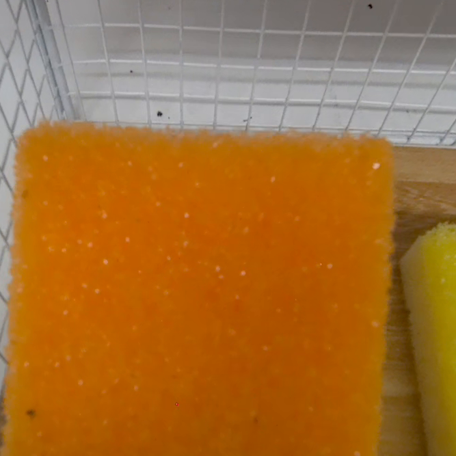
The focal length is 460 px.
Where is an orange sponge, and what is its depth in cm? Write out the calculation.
Location: (197, 356)
Edges: (5, 417), (378, 436)
Span in pixels = sqrt((378 - 5)^2 + (436 - 417)^2) = 373 px
Physical span ≈ 6.3 cm
Distance = focal length * physical span / span in pixels = 460 * 6.3 / 373 = 7.8 cm
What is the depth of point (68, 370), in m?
0.077
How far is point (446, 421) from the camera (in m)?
0.119
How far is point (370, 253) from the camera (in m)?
0.079
